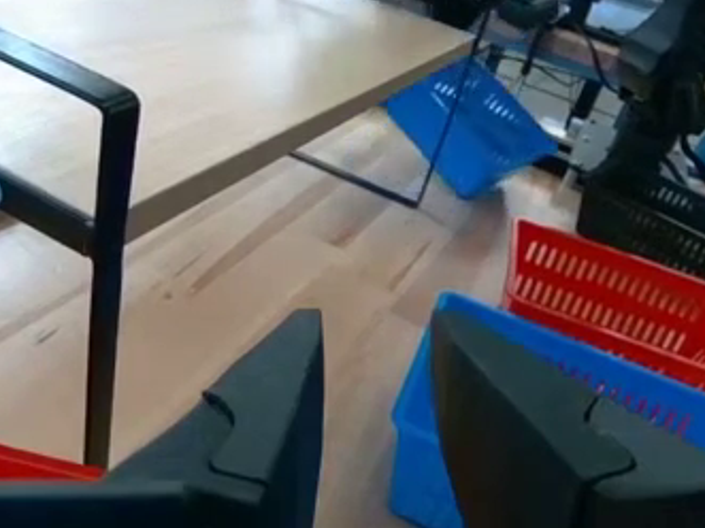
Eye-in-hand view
Query: Depth comparison between the point at (233,13) and the point at (603,407): which is farther?
Result: the point at (233,13)
Query: The point at (458,228) or the point at (182,26), farther from camera?
Result: the point at (458,228)
Query: Which one is farther, camera-wise: the point at (497,401) or the point at (77,435)?
Result: the point at (77,435)
Query: Straight-line distance, the point at (469,239) to the point at (603,407)? No need to be exact.
Result: about 19 inches
